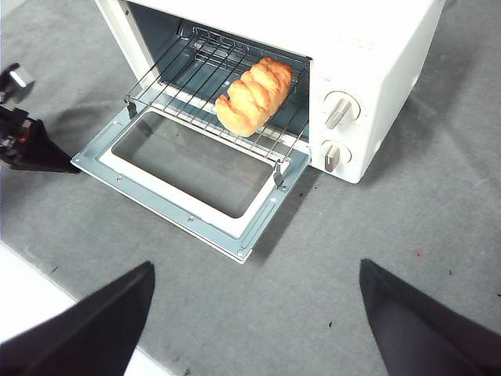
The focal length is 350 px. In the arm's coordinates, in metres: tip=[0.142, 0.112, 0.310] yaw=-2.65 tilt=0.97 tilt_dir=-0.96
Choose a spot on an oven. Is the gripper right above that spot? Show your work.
Oven: pixel (376, 47)
Spot straight below the gripper: (302, 374)
Error right in the image ≈ 0.087 m
Error up in the image ≈ 0.227 m
Image right, in the arm's axes = (cos(yaw), sin(yaw)) = (cos(-2.65), sin(-2.65)) = (-0.882, -0.472)
Image up, in the arm's axes = (-sin(yaw), cos(yaw)) = (0.472, -0.882)
Move = error right × image right + error up × image up = 0.087 × (-0.882, -0.472) + 0.227 × (0.472, -0.882) = (0.030, -0.241) m
New position = tip + move = (0.142, 0.112) + (0.030, -0.241) = (0.172, -0.129) m
Length of the move = √(0.030² + (-0.241)²) = 0.243 m
Lined up (within 0.02 m)? 0.243 ≥ 0.02, so no
